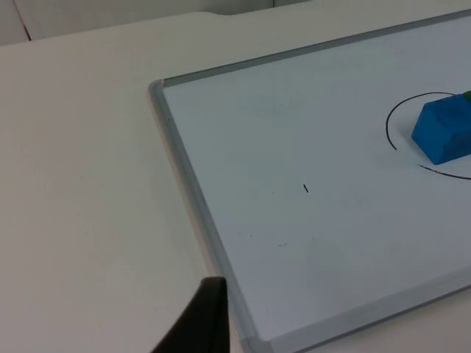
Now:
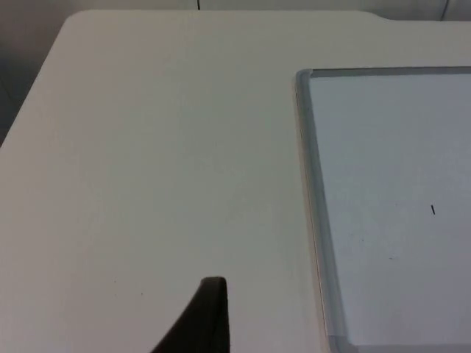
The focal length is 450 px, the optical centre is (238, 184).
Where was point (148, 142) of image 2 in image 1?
[3, 195]
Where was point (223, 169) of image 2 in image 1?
[95, 203]
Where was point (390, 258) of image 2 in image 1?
[279, 245]
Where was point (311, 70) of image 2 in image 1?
[163, 81]
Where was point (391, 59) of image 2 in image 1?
[236, 53]
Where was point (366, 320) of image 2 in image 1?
[272, 312]
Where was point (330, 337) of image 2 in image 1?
[242, 341]
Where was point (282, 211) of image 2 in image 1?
[168, 229]
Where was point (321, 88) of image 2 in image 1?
[178, 95]
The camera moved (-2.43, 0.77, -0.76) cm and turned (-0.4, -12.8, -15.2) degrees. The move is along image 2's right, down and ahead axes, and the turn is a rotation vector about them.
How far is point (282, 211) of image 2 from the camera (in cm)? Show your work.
Match in image 1: (168, 229)
Lens distortion: small
With the camera's turn undone = (168, 229) rotated by (0.4, 12.8, 15.2) degrees = (259, 219)
Shift in x = 259 - 282 = -23 px
Pixels from centre = 259 - 238 = 21 px
Depth = (focal length × move right - pixels from centre × move ahead) / shift = (450 × (-2.43) - 21 × (-0.76)) / (-23) = (-1093.5 - (-15.96)) / (-23) = -1077.54 / (-23) = 46.8 cm
